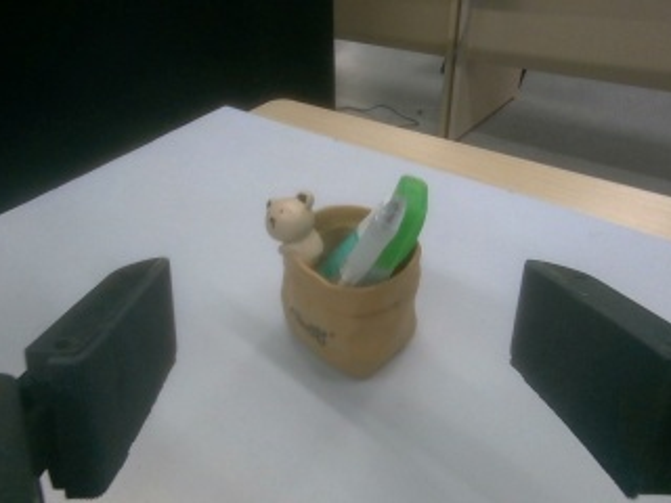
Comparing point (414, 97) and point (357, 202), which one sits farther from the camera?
point (414, 97)

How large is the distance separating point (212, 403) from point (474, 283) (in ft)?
0.643

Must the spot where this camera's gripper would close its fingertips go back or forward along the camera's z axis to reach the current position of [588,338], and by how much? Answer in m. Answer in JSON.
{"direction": "back", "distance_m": 0.031}

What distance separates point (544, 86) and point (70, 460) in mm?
2555

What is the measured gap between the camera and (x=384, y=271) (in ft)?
0.747

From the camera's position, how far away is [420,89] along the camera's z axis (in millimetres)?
2316

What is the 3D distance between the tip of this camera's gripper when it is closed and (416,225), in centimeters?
10.4

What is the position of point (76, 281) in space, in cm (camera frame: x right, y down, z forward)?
(-21.1, 2.5, 35.6)

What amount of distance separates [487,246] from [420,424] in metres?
0.165

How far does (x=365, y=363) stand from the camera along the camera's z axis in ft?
0.866

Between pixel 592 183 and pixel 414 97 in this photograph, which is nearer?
pixel 592 183

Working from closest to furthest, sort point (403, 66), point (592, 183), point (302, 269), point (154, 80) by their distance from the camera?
point (302, 269), point (592, 183), point (154, 80), point (403, 66)

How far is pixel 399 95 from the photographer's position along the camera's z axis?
2.279 m

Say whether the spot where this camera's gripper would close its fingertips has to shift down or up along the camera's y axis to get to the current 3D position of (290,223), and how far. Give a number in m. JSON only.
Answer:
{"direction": "up", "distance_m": 0.021}

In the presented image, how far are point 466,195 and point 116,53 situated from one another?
75.9cm

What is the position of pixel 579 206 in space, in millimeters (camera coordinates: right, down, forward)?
(220, -41, 429)

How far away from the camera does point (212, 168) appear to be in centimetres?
48.5

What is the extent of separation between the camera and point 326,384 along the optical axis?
274 mm

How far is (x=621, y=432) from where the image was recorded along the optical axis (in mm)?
76

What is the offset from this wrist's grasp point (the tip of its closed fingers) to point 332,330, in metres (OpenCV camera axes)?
(-0.002, 0.037, 0.140)

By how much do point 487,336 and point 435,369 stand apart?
44 mm

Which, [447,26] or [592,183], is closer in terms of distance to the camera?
[592,183]

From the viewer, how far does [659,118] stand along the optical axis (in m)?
1.951

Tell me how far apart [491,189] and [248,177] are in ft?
0.773

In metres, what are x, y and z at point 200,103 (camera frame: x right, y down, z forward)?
(-0.317, -0.347, 1.045)

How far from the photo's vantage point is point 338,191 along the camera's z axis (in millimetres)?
436

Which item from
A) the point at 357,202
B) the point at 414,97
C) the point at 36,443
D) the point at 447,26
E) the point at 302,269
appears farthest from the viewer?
the point at 414,97
